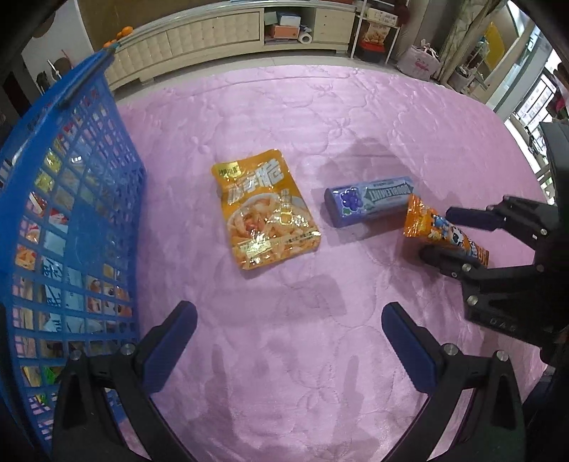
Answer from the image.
quick one: does the long orange snack pack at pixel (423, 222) move right or left to get to the orange snack pouch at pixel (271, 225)? Answer: left
Is the width of the orange snack pouch larger than 8 cm? Yes or no? Answer: No
